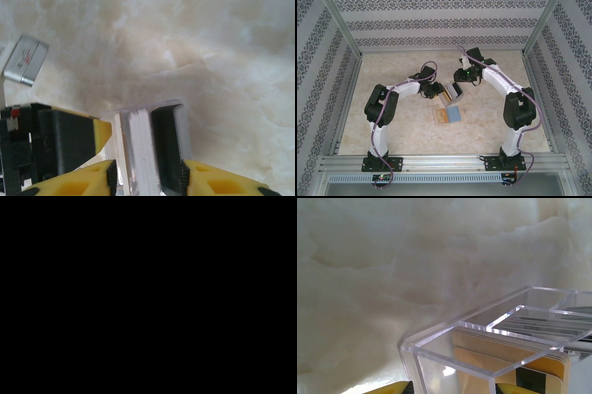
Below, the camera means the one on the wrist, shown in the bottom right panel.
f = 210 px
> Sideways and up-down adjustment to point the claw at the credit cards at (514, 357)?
right 2.5 centimetres, then up 1.9 centimetres
